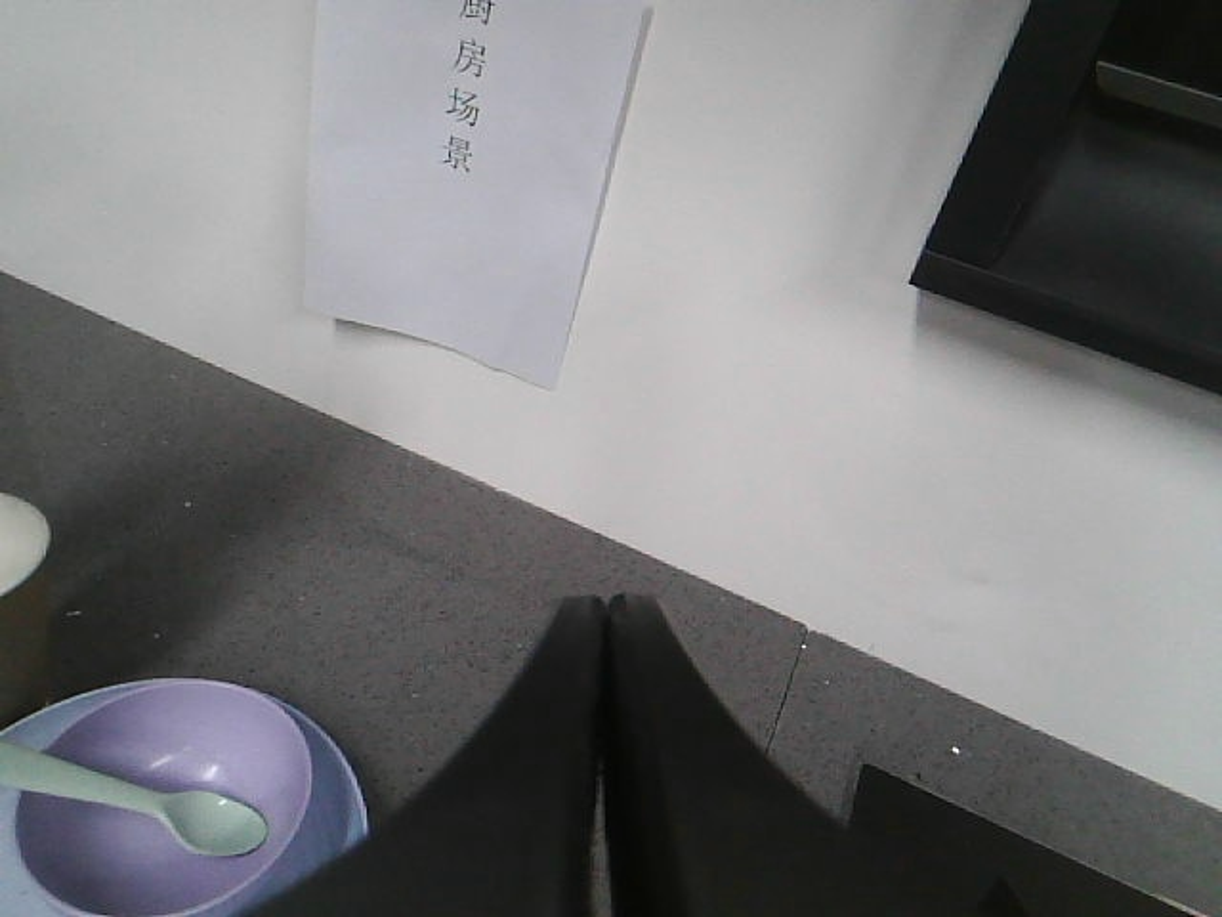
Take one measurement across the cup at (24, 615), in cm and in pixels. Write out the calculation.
Actual size ≈ 11.3 cm
Edge pixels: (24, 503), (24, 711)
Size in the image = 711 - 503 = 208 px
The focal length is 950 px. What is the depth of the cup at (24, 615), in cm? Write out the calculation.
Distance = focal length * actual size / size in the image = 950 * 11.3 / 208 = 51.6 cm
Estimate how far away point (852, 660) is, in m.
0.691
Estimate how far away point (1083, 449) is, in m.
0.576
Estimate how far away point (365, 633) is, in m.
0.628
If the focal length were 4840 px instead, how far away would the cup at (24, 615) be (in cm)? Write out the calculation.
Distance = focal length * actual size / size in the image = 4840 * 11.3 / 208 = 262.9 cm
